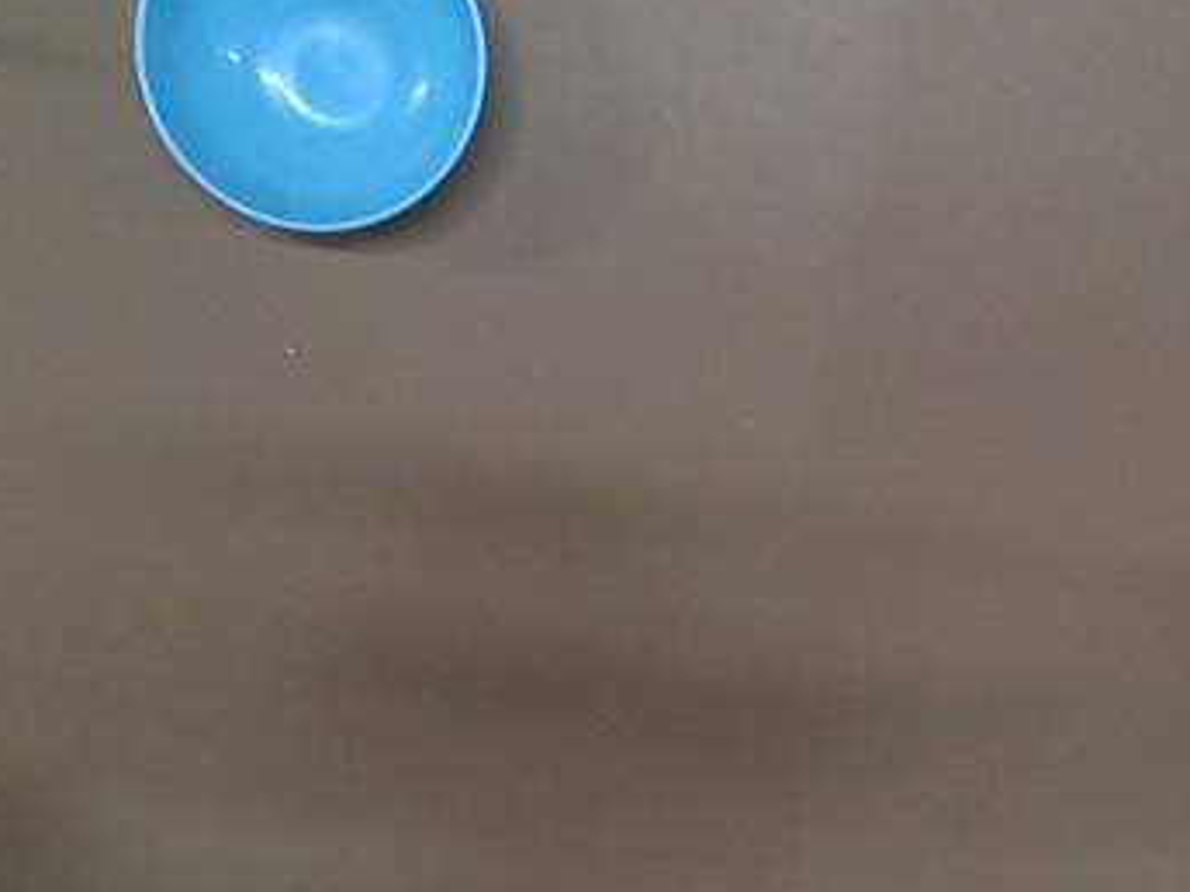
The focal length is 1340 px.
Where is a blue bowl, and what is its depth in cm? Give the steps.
Position in the image: (309, 25)
Edge pixels: (136, 51), (486, 51)
Size in the image = 486 - 136 = 350 px
Physical size: about 13.5 cm
Depth = focal length * physical size / size in the image = 1340 * 13.5 / 350 = 51.7 cm
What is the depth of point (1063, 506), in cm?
62.8
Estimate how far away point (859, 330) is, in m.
0.60
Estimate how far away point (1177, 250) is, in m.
0.60
